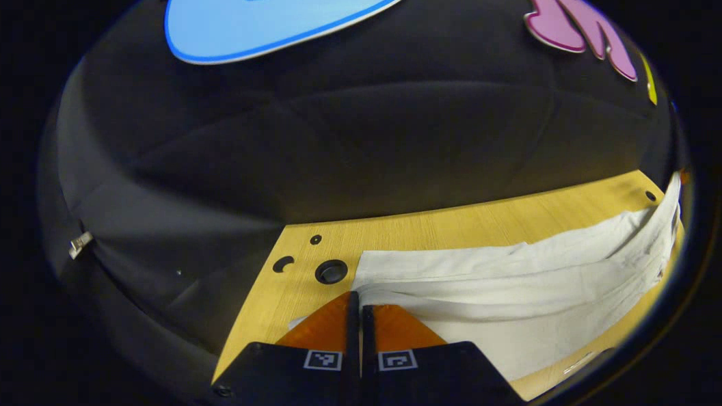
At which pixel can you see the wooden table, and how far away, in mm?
(444, 228), 355 mm

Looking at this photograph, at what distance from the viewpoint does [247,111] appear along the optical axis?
21.0 cm

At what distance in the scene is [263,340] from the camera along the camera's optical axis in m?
0.230

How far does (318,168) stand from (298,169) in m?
0.030

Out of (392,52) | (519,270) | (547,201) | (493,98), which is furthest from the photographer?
(547,201)

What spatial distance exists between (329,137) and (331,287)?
0.240 m

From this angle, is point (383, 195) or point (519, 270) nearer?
point (519, 270)

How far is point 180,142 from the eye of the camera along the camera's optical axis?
23.4 centimetres

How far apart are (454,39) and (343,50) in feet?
0.357

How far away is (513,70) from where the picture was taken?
0.150 m

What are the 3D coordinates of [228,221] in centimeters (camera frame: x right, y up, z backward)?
(-28.2, -4.8, -40.6)

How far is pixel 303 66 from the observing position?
0.558 ft

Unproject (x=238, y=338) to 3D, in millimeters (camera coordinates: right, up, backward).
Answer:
(-183, -235, -231)

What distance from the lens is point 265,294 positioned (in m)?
0.309

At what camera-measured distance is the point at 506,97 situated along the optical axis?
0.180 meters

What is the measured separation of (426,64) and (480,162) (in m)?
0.175

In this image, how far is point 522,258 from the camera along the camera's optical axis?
24.4 cm

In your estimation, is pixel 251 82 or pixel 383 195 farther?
pixel 383 195
